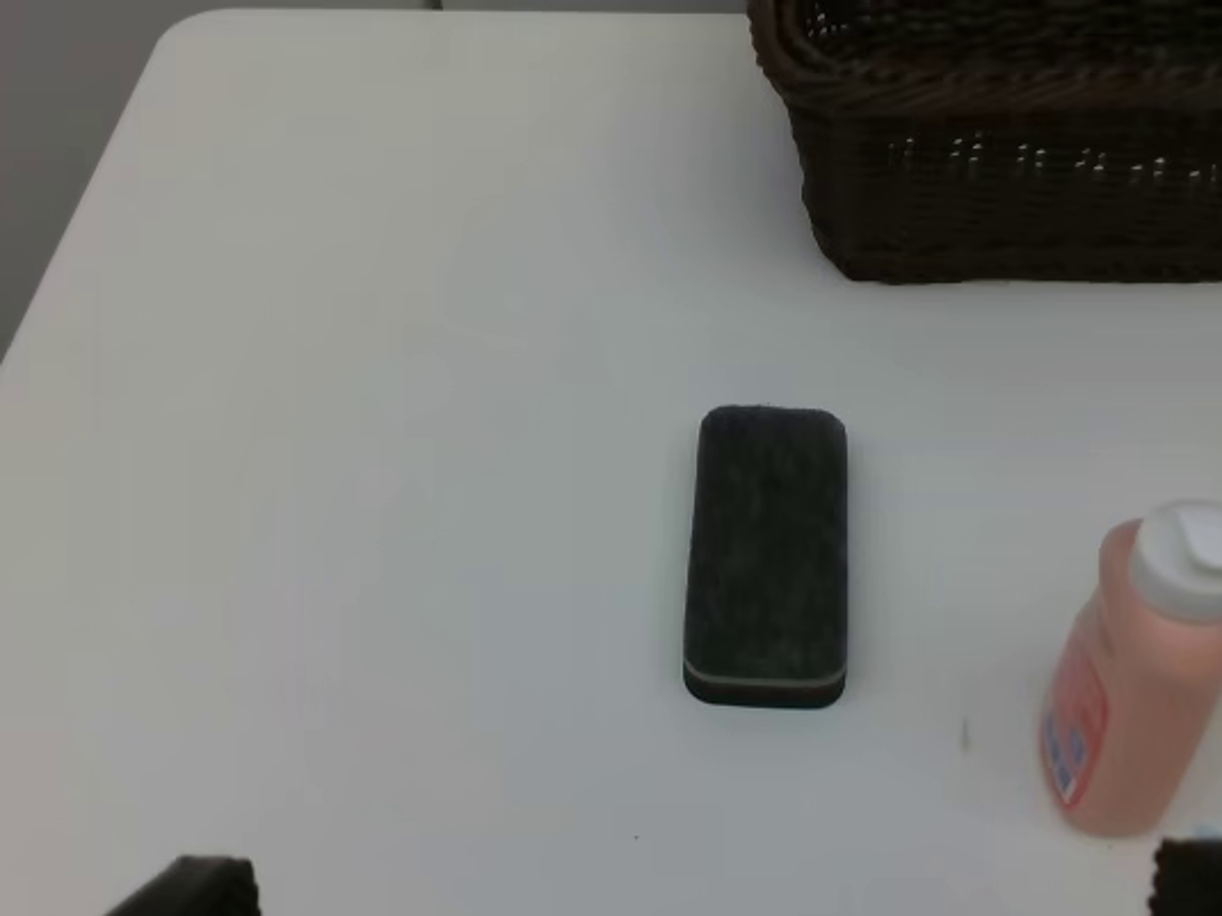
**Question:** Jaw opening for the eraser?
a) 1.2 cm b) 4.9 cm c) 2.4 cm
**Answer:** b

